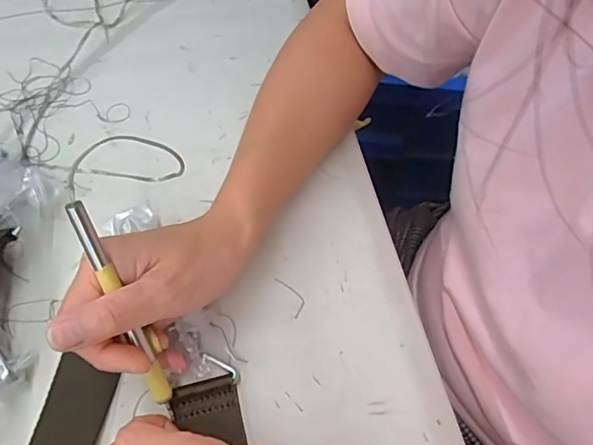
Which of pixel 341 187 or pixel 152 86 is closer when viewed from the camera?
pixel 341 187

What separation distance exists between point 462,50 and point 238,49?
22.5 cm

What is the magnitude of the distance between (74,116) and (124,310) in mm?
246

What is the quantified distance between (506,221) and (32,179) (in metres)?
0.334

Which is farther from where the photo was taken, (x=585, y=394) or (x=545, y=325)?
(x=545, y=325)

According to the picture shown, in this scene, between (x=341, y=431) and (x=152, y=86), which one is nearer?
(x=341, y=431)

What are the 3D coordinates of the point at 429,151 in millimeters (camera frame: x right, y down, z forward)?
(251, -133, 962)

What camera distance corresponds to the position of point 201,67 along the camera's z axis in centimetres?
48.1

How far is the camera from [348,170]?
0.416 m

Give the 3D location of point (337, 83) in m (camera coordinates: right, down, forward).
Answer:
(0.031, -0.104, 0.383)

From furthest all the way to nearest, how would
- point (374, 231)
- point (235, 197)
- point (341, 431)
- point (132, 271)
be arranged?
point (374, 231), point (235, 197), point (341, 431), point (132, 271)

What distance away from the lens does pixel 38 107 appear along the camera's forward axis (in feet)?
1.449

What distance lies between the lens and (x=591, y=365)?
261 millimetres

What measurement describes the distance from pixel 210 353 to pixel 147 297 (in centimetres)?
7.4

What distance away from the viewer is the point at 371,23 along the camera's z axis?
375 millimetres

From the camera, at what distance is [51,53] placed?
18.77 inches

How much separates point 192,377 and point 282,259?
102 mm

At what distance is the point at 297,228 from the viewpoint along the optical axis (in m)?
0.382

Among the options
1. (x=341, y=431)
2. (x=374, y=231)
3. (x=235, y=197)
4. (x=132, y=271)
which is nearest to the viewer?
(x=132, y=271)

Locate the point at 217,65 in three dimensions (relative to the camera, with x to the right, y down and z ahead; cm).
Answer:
(-7.4, -14.8, 48.2)

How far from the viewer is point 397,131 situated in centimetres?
93.1

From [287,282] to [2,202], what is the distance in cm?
20.7

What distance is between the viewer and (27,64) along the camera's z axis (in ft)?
1.553
